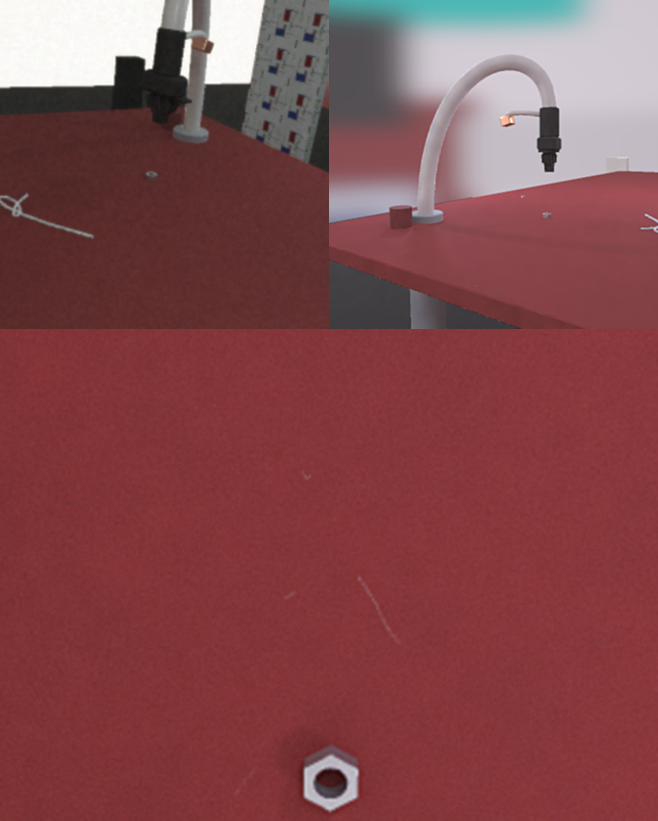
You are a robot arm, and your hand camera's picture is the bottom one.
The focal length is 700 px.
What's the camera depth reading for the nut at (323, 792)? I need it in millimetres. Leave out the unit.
244
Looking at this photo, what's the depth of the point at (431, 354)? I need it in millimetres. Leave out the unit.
232
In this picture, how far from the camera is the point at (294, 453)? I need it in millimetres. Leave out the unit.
236
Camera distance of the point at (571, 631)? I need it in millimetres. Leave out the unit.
243
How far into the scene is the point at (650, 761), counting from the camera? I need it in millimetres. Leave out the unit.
249
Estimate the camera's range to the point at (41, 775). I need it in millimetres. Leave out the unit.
251
